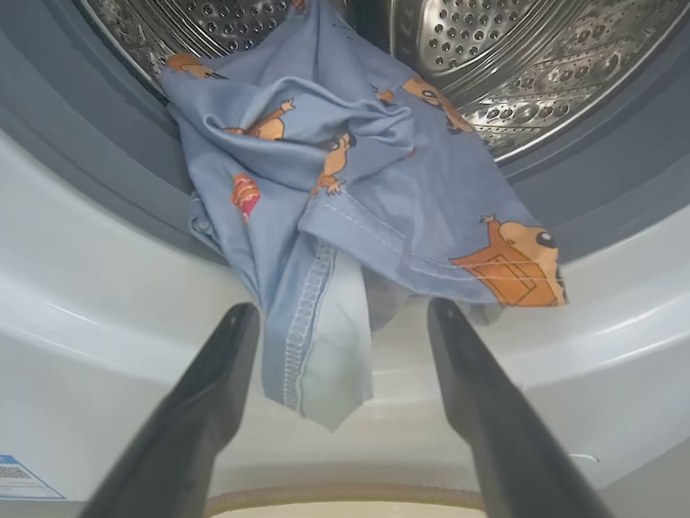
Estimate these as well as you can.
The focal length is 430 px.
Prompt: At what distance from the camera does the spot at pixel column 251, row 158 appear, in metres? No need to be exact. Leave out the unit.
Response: 0.16

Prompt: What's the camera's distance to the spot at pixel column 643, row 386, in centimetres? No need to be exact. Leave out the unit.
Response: 27

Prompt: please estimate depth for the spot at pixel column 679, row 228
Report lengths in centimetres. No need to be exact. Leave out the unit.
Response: 20

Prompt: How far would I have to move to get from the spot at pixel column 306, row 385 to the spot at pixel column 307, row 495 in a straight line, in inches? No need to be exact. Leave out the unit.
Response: 6

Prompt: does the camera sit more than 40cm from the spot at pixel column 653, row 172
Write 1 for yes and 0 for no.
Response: 0

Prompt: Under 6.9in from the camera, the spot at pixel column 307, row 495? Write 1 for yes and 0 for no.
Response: 0

